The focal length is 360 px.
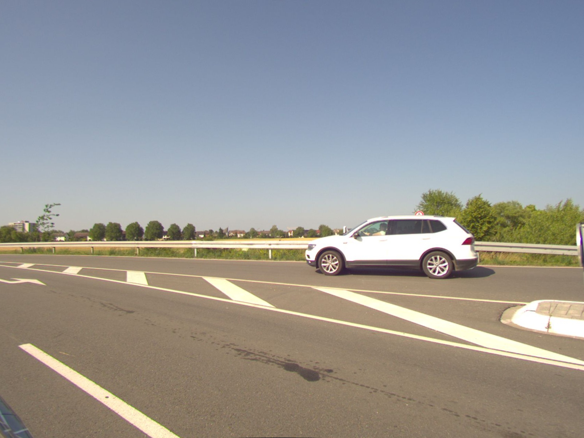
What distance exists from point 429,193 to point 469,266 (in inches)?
2319

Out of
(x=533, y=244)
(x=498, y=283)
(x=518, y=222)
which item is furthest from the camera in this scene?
(x=518, y=222)

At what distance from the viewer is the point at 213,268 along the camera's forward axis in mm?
12501

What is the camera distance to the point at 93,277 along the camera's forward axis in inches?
419

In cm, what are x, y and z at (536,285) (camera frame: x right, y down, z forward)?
(526, 140, 805)

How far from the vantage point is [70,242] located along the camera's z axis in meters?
21.7

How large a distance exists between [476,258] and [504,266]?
0.62 metres

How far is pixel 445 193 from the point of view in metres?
64.0

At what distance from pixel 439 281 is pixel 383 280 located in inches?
51.9

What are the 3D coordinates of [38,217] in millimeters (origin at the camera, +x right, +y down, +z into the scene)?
(-22491, -112, 31608)

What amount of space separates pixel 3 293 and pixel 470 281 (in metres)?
10.8

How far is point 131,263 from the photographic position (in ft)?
49.3

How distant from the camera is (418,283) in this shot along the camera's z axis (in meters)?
8.76

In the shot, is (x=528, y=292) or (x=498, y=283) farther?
(x=498, y=283)

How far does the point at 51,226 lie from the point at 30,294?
28895mm

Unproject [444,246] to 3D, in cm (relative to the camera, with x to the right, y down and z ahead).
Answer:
(381, 67, 926)

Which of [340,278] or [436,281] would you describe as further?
[340,278]

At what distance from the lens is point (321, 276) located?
10344 mm

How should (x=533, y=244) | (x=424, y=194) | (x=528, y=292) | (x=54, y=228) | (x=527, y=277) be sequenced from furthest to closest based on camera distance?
1. (x=424, y=194)
2. (x=54, y=228)
3. (x=533, y=244)
4. (x=527, y=277)
5. (x=528, y=292)

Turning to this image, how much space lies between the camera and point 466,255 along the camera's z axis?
29.9 feet

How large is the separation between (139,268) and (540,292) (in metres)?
11.8

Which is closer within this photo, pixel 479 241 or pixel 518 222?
pixel 479 241

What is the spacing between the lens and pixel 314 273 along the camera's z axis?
10.7 m
